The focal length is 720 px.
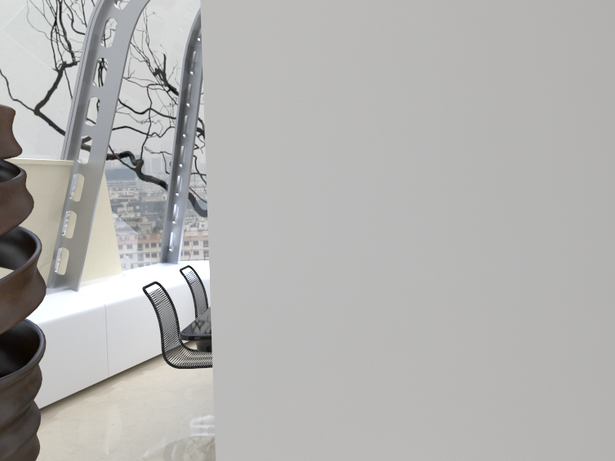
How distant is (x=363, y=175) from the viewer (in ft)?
0.88

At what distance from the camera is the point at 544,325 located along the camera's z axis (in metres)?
0.25

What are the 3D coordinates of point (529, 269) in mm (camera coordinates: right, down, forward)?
(78, 14, 255)

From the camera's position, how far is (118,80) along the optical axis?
5393 mm

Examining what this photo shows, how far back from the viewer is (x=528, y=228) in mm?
254

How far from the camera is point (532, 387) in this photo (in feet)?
0.84

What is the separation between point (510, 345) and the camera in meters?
0.26

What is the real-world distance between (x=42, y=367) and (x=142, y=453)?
1.17 m

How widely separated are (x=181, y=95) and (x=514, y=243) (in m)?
6.88

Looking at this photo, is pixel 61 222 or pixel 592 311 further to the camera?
pixel 61 222

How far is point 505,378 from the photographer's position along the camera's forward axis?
0.26 m

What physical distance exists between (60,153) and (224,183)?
551 centimetres

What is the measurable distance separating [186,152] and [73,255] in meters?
1.81

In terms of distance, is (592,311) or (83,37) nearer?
(592,311)

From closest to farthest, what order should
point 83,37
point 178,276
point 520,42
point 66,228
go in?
point 520,42, point 83,37, point 66,228, point 178,276

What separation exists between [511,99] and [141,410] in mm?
4980

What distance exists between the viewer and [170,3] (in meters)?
6.05

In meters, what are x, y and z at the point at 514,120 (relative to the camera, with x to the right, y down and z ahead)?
(0.07, -0.04, 0.25)

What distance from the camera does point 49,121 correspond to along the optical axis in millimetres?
5239

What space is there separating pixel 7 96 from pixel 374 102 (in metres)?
5.01

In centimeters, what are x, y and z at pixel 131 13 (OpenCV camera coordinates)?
(-128, -159, 533)

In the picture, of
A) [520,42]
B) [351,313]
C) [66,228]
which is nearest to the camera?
[520,42]
